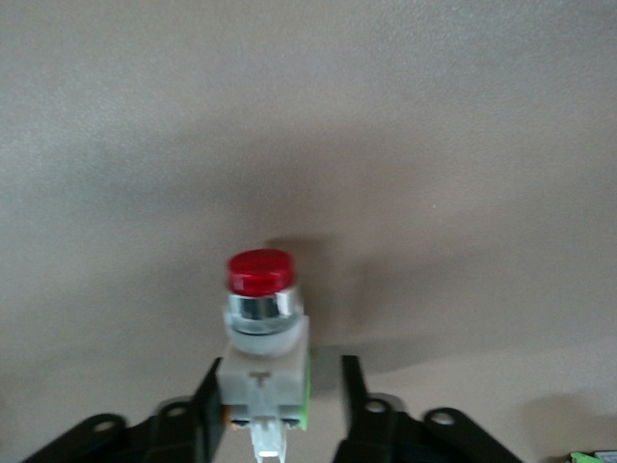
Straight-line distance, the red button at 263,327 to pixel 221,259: 3.7 centimetres.
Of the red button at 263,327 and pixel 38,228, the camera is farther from pixel 38,228.
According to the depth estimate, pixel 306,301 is 15.4 centimetres from the camera.
